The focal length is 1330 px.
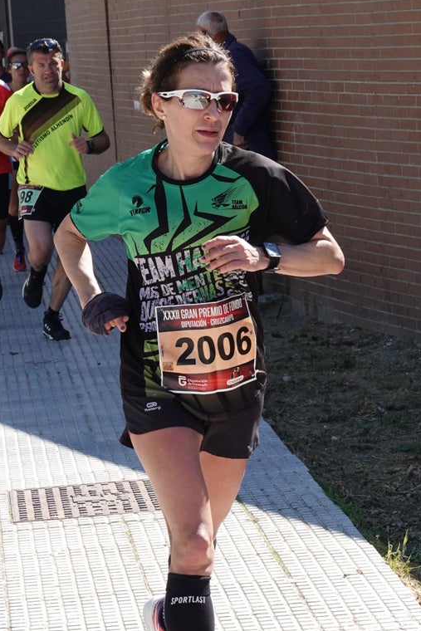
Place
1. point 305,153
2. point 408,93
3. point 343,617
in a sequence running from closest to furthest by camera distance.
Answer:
1. point 343,617
2. point 408,93
3. point 305,153

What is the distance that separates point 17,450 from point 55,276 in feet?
8.89

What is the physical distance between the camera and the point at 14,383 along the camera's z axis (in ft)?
27.5

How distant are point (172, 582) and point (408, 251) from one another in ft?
17.2

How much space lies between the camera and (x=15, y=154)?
30.7 ft

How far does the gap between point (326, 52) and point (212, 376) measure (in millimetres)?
5952

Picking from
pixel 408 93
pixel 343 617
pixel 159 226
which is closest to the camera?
pixel 159 226

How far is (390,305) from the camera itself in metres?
8.89

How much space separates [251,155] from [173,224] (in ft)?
1.19

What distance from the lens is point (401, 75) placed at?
8424 mm

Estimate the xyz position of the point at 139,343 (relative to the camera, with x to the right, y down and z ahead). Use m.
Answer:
(-0.21, 0.08, 3.88)

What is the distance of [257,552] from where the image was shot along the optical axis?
5.32 metres

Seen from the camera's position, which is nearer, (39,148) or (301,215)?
(301,215)

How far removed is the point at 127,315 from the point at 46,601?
1.65m

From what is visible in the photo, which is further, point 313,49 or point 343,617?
point 313,49

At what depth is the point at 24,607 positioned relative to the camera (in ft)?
16.1

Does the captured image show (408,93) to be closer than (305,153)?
Yes

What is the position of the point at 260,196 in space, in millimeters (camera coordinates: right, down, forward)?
(145, -346, 3891)

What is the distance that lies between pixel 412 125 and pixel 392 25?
657 mm

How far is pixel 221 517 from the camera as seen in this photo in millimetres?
4104

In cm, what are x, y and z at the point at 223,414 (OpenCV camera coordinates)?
(4, 29, 386)

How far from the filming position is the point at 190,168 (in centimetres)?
384

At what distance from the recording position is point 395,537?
18.8 feet
